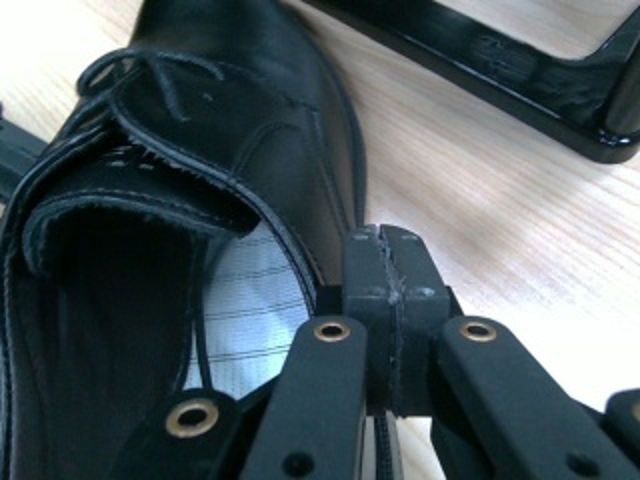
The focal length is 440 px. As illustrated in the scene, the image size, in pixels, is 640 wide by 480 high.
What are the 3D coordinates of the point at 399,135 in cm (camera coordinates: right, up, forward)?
(3.7, 4.9, 20.1)

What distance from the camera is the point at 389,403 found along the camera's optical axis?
85mm

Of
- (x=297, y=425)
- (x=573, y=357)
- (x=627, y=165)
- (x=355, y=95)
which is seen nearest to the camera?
(x=297, y=425)

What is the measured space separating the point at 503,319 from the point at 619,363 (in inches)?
1.57

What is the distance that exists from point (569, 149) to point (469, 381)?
0.155 m

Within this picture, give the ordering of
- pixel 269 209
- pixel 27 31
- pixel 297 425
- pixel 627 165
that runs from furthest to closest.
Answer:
pixel 27 31
pixel 627 165
pixel 269 209
pixel 297 425

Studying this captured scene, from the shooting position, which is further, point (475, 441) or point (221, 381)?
point (221, 381)

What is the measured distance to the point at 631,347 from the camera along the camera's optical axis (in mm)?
144

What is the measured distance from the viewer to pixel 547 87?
0.588ft

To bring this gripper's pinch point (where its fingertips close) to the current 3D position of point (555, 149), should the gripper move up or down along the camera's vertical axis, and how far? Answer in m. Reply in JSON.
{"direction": "up", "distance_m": 0.047}

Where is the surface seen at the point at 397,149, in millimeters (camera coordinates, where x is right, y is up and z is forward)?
(36, 42, 199)

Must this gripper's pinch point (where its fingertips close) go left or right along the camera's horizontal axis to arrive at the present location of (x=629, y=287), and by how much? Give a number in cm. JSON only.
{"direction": "right", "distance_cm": 9.8}

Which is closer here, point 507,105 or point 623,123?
point 623,123

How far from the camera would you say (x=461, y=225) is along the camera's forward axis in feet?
0.579

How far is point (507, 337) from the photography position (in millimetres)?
71

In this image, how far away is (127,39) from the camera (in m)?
0.278

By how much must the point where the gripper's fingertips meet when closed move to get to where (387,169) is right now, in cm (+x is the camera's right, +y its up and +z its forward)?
(1.6, 4.1, 8.4)

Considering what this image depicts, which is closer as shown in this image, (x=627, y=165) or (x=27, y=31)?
(x=627, y=165)

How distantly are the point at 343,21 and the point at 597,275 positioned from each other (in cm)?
18.2

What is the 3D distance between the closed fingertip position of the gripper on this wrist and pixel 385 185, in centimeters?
8.8

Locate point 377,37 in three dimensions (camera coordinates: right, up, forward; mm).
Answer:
(30, 106, 225)

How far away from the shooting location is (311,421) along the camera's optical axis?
0.182 feet

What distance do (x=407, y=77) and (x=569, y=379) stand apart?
15.3 centimetres

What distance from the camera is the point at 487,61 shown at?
7.58 inches

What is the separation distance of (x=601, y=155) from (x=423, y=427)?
128 millimetres

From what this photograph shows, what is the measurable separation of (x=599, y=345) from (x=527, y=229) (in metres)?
0.049

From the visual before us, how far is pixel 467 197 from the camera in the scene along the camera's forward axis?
0.181m
